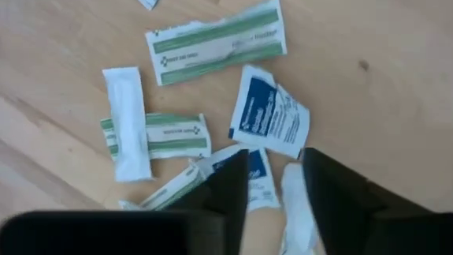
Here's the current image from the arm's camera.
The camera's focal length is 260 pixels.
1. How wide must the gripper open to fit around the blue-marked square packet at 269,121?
1.8 inches
